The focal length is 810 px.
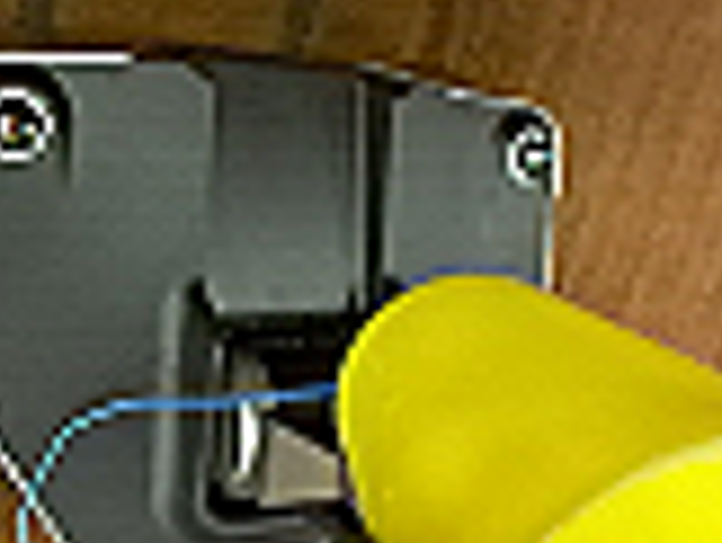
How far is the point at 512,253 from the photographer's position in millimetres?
902

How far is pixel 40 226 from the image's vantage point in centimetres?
60.8

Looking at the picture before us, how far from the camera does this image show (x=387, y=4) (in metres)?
1.065

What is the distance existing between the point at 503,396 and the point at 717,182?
156.4 centimetres

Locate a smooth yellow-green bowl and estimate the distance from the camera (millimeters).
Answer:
[610,449], 122 millimeters

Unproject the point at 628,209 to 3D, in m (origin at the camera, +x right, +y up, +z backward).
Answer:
(0.447, 0.109, -1.456)

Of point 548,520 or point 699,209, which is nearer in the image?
point 548,520

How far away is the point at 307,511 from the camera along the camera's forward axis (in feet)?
2.509

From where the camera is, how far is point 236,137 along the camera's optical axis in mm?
731

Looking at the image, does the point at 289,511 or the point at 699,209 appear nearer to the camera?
the point at 289,511

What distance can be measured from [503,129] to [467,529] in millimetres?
776

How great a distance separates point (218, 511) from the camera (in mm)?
718

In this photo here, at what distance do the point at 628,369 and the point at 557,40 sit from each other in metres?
1.195

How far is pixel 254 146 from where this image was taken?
0.743m

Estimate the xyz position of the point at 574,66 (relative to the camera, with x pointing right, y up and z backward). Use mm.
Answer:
(323, 317, -1289)

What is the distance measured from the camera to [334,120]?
2.595ft

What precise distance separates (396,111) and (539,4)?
0.540 meters
